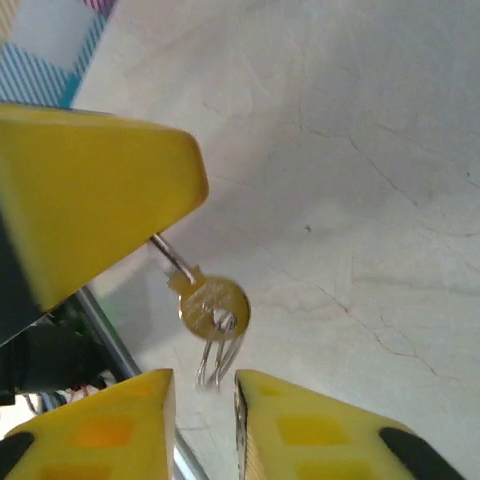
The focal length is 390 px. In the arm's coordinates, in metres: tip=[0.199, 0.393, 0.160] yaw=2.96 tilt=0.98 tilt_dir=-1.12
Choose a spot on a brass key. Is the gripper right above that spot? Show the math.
Brass key: at (215, 307)
Where the gripper would land: (396, 367)
Error right in the image ~ 0.008 m, ignoring height (the point only appears left of the landing spot because of the viewpoint)
Error up in the image ~ 0.018 m
Image right, in the arm's axes = (cos(yaw), sin(yaw)) = (cos(2.96), sin(2.96)) = (-0.984, 0.181)
Image up, in the arm's axes = (-sin(yaw), cos(yaw)) = (-0.181, -0.984)
Move = error right * image right + error up * image up = 0.008 * (-0.984, 0.181) + 0.018 * (-0.181, -0.984) = (-0.011, -0.016) m
New position = tip + move = (0.199, 0.393) + (-0.011, -0.016) = (0.188, 0.377) m
Distance to move = sqrt((-0.011)**2 + (-0.016)**2) = 0.019 m
Lined up (within 0.02 m)? 0.019 < 0.02, so yes
